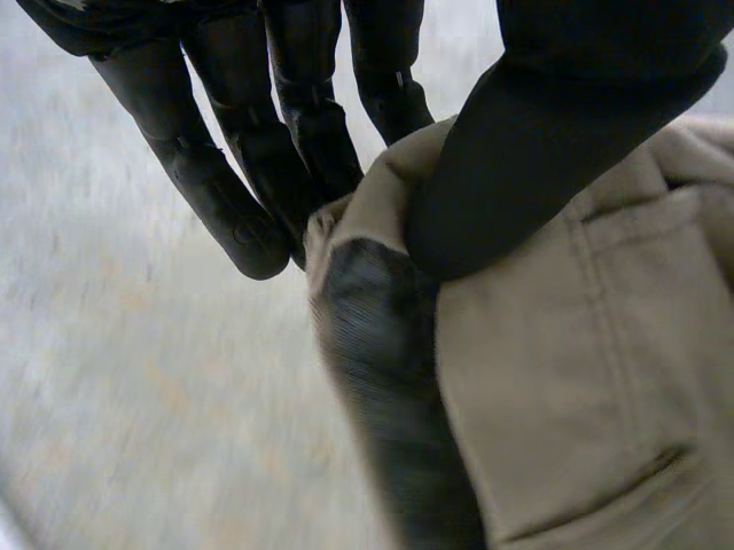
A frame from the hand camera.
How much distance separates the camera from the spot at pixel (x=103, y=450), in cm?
Approx. 52.8 cm.
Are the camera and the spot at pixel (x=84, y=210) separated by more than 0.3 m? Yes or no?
Yes.
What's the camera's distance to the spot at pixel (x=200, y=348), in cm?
Approx. 55.7 cm.
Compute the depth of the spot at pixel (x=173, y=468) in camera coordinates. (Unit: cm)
Approx. 53.0 cm.
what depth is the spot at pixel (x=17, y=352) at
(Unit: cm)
Approx. 53.9 cm.
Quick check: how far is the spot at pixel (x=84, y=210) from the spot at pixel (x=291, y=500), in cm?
Approx. 44.8 cm.
